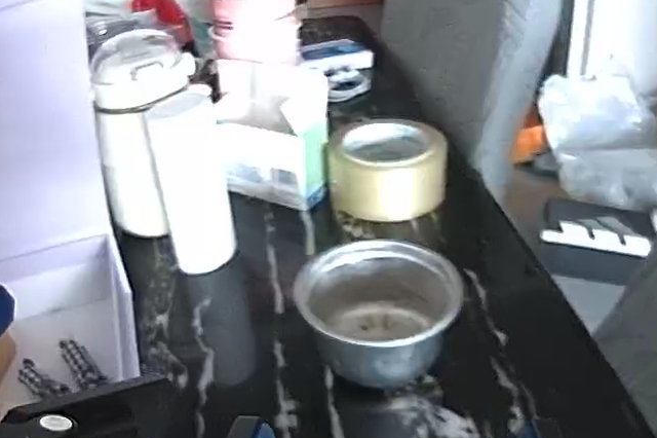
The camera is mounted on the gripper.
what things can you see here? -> there's a metal bowl, a roll of tape, a white bottle, a white cylinder, a small open carton, a white box and some clear plastic on the right.
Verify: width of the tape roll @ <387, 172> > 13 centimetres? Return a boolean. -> false
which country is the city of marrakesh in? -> morocco
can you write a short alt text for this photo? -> a cluttered dark countertop with a metal bowl, a roll of tape, white containers and an open box.
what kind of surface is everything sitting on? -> a glossy black surface with white veining
